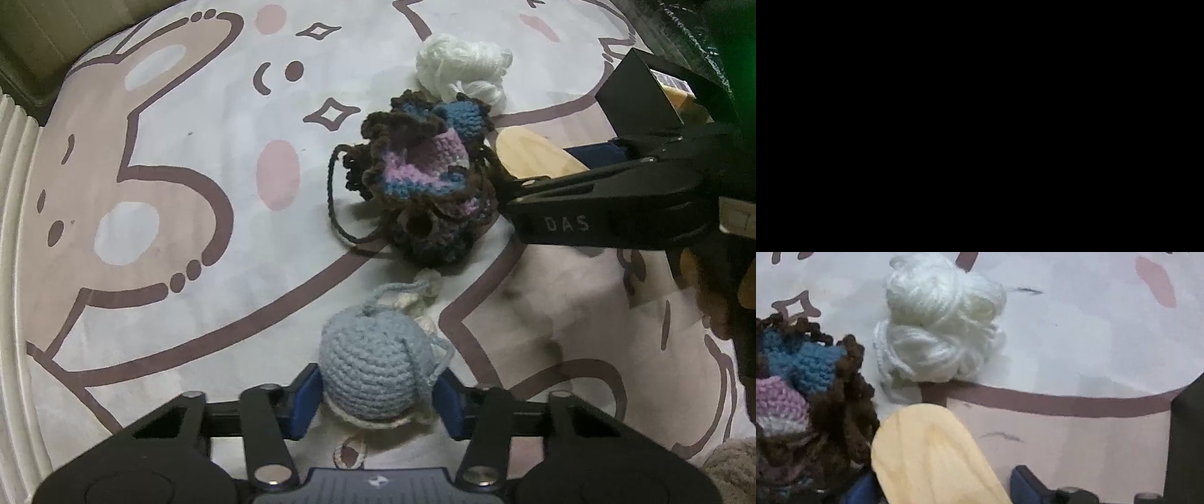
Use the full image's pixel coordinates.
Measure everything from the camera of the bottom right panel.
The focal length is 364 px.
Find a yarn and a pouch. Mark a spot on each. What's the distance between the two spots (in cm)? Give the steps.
Yarn: at (943, 323), depth ~ 15.7 cm
Pouch: at (766, 398), depth ~ 12.8 cm
Gap across the image ~ 7.5 cm
Depth gap = 15.7 - 12.8 = 2.9 cm
Distance = sqrt(gap across the image**2 + depth gap**2) = sqrt(7.5**2 + 2.9**2) = 8.0 cm
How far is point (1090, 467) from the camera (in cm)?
17.0
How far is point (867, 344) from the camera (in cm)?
20.0
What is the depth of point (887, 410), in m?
0.18
